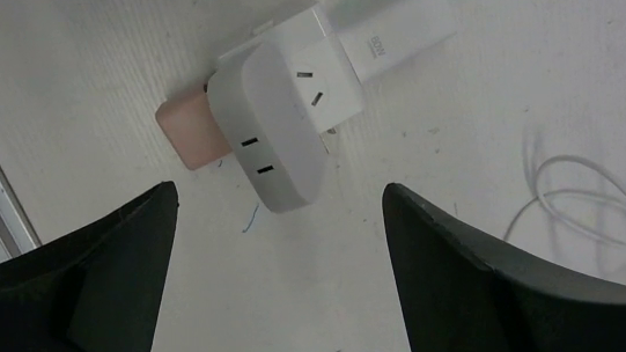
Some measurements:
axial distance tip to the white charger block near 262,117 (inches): 1
